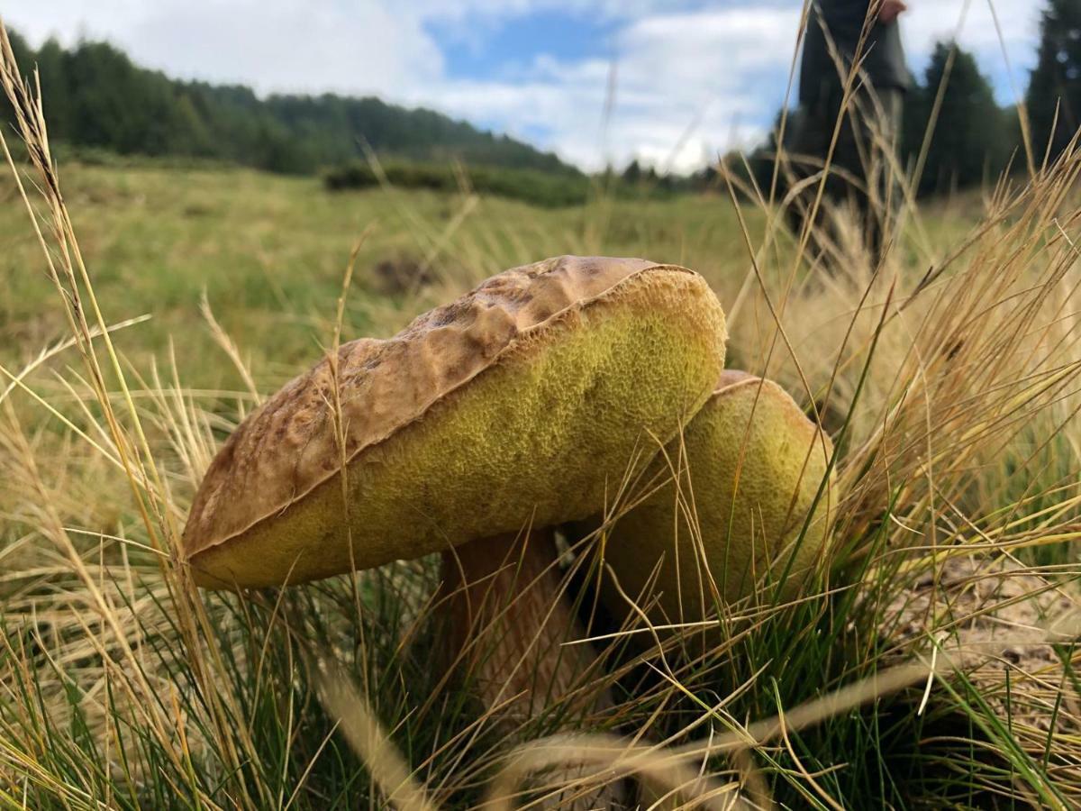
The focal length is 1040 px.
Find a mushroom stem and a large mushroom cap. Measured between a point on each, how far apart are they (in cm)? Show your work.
Mushroom stem: at (515, 627), depth ≈ 36.8 cm
Large mushroom cap: at (459, 425), depth ≈ 27.5 cm
Offset across the image ≈ 7.4 cm
Depth offset = 36.8 - 27.5 = 9.3 cm
Straight-line distance = sqrt(offset across the image^2 + depth offset^2) = sqrt(7.4^2 + 9.3^2) = 11.9 cm
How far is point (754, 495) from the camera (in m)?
0.34
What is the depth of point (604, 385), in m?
0.28
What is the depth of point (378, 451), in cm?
27.7
